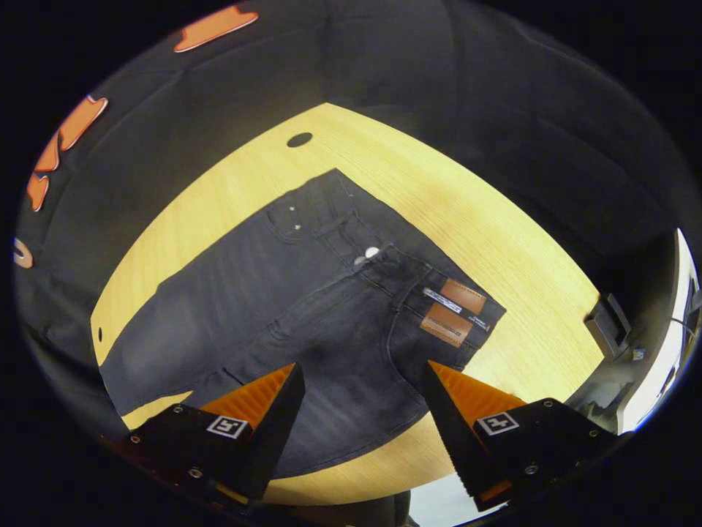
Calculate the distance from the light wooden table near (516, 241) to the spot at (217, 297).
About 40.0 centimetres
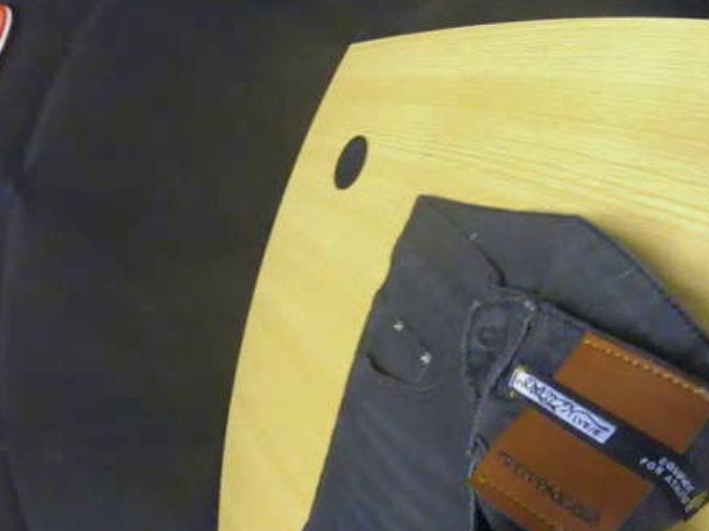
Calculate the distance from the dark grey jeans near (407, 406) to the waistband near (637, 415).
About 21.4 centimetres
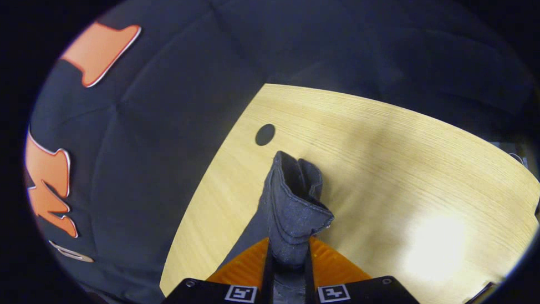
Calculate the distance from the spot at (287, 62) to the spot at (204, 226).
About 59.0 centimetres
